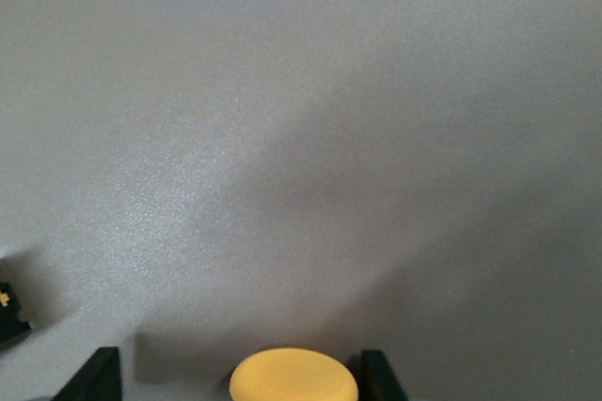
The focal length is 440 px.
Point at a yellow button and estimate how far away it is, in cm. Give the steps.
Location: (283, 387)
Edge pixels: (230, 385), (356, 391)
Span in the image = √((356 - 230)² + (391 - 385)²) = 126 px
Real span ≈ 3.7 cm
Distance from the camera = focal length · real span / span in the image = 440 · 3.7 / 126 = 12.9 cm
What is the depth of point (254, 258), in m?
0.152
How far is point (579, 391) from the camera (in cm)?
14.2
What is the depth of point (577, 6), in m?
0.140
